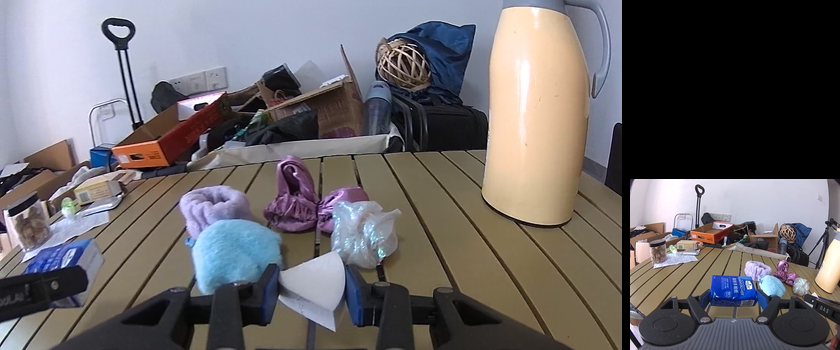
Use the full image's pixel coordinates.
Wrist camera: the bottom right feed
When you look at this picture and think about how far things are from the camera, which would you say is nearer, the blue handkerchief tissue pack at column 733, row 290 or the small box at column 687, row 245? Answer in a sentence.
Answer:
Of the blue handkerchief tissue pack at column 733, row 290 and the small box at column 687, row 245, the camera is closer to the blue handkerchief tissue pack.
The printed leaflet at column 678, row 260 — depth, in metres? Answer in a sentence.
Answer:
Along the camera's viewing axis, the printed leaflet at column 678, row 260 is 0.39 m out.
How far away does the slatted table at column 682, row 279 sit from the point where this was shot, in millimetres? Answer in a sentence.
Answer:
Relative to the camera, the slatted table at column 682, row 279 sits at a depth of 288 mm.
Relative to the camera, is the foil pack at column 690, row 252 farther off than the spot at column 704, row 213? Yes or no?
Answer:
No
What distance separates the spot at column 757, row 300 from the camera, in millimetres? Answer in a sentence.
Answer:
In camera coordinates, the spot at column 757, row 300 has a depth of 130 mm.
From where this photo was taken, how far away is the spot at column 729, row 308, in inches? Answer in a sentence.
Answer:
From the viewpoint of this photo, the spot at column 729, row 308 is 9 in away.
